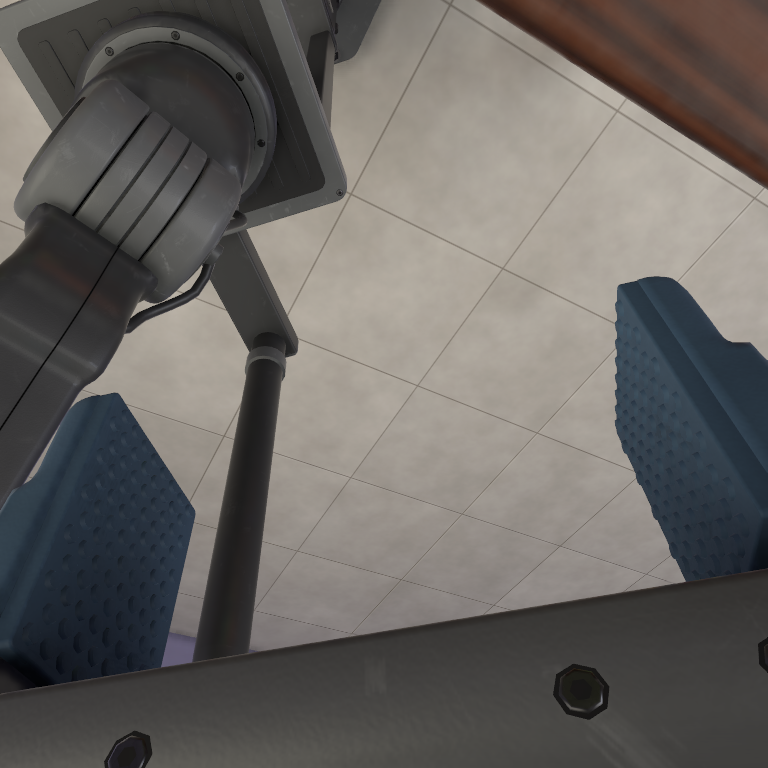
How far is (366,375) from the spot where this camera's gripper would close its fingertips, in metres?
1.66

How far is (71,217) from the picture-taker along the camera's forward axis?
31.1cm

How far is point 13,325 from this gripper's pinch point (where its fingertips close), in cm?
20.9

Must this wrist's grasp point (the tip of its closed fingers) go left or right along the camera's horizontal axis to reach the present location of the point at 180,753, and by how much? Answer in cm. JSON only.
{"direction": "left", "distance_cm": 1.8}

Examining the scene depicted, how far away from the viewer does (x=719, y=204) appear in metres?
1.51

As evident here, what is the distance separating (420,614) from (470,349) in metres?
1.31

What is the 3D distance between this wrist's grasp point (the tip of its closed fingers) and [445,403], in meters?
1.74

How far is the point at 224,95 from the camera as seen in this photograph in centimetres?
40.5

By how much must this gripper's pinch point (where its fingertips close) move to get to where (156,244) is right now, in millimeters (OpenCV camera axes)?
(-114, -76, 195)

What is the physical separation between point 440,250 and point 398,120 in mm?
322

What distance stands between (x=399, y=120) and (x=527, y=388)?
0.84m

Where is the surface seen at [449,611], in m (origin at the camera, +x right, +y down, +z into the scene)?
(0.261, 0.906, 2.570)

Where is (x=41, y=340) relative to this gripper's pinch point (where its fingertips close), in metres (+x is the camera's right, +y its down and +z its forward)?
(-0.145, -0.024, 0.144)

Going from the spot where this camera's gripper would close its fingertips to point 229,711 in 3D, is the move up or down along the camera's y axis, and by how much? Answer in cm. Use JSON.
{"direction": "down", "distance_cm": 2.6}

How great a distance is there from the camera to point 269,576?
2364 mm

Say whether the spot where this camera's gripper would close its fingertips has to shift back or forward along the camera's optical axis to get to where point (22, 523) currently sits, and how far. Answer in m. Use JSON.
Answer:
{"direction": "back", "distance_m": 0.031}

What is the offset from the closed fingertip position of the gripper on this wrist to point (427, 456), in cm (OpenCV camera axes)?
(13.6, 21.9, 187.0)

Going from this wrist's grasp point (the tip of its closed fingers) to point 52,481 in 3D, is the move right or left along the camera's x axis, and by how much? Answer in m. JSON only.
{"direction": "left", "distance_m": 0.054}

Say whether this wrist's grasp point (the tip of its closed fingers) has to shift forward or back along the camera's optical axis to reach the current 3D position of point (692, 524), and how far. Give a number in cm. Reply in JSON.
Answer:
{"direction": "back", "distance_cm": 3.3}

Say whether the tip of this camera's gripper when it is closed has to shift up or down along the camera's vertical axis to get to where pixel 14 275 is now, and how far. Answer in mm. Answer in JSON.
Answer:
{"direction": "up", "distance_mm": 52}
